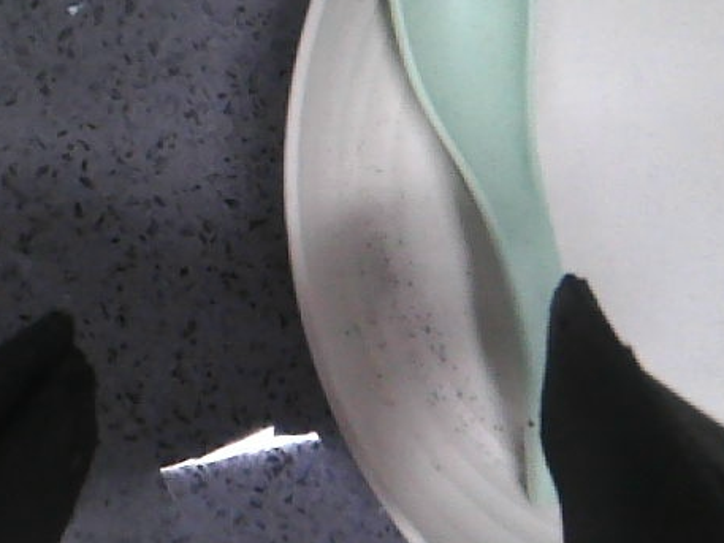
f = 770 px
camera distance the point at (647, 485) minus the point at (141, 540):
-3.5in
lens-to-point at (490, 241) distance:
7.7in
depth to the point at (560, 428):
4.3in
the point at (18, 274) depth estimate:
6.6in
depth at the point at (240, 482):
7.2in
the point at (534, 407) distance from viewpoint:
7.3in
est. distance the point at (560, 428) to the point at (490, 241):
3.6in
